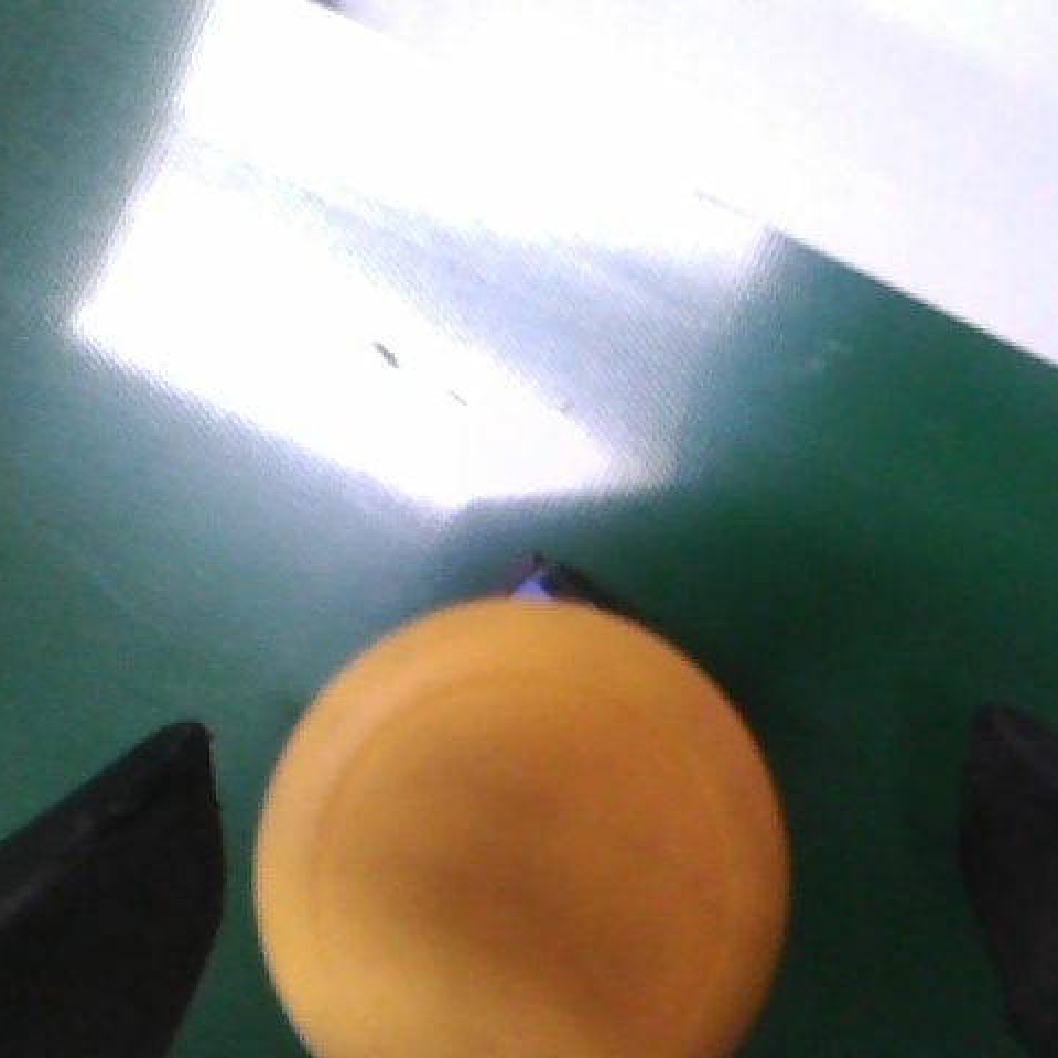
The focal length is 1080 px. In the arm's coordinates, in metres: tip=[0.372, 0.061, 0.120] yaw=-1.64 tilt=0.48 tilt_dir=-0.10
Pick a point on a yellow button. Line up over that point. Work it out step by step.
Yellow button: pixel (521, 829)
Spot straight below the gripper: (614, 801)
Error right in the image ≈ -0.008 m
Error up in the image ≈ 0.001 m
Image right, in the arm's axes = (cos(yaw), sin(yaw)) = (cos(-1.64), sin(-1.64)) = (-0.069, -0.998)
Image up, in the arm's axes = (-sin(yaw), cos(yaw)) = (0.998, -0.069)
Move = error right × image right + error up × image up = -0.008 × (-0.069, -0.998) + 0.001 × (0.998, -0.069) = (0.002, 0.008) m
Target = tip + move = (0.372, 0.061) + (0.002, 0.008) = (0.374, 0.069) m
Length of the move = √(0.002² + 0.008²) = 0.008 m
Already lined up (within 0.02 m)? 0.008 < 0.02, so yes
